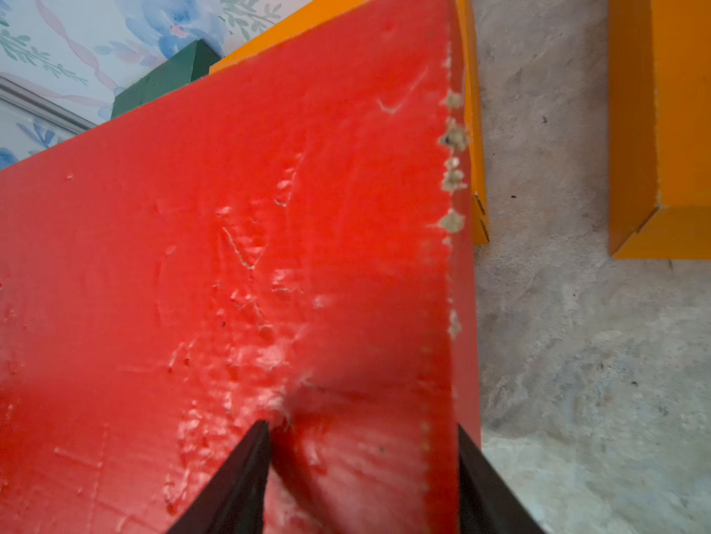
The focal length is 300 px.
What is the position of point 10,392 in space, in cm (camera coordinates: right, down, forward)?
(-19.0, 6.4, 16.9)

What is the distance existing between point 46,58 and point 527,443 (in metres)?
0.858

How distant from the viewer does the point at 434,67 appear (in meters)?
0.080

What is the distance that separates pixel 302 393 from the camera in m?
0.095

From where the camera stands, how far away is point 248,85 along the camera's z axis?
0.110 meters

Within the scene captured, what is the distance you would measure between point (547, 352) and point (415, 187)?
25.2cm

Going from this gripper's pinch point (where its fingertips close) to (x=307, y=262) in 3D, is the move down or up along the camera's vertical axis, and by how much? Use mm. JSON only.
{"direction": "up", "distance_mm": 52}

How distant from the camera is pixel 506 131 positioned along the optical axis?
314 millimetres

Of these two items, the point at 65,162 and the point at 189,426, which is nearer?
the point at 189,426

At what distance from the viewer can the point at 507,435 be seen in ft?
0.860

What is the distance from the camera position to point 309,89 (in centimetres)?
9.7

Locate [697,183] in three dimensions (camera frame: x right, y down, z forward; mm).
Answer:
(171, -39, 145)

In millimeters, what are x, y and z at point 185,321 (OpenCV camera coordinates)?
(-68, 20, 122)

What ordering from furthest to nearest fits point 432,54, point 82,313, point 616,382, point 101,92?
point 101,92, point 616,382, point 82,313, point 432,54

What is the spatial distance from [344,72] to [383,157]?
1.15 inches

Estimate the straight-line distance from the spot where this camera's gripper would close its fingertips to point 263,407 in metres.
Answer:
0.035

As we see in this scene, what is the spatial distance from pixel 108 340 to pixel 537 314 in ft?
1.016

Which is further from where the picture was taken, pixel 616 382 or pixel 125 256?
pixel 616 382

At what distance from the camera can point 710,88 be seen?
0.149 meters

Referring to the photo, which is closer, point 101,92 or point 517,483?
point 517,483

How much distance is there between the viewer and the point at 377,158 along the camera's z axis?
8.5cm

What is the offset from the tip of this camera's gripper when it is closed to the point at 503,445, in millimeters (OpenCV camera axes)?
(129, 97, 167)

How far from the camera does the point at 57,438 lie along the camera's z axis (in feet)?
0.522

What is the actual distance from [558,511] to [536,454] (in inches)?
1.51

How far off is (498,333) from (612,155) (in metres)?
0.171

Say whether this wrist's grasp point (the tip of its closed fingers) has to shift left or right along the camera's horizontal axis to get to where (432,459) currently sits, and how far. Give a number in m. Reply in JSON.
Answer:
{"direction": "right", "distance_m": 0.017}

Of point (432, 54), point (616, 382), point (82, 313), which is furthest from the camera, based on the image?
point (616, 382)
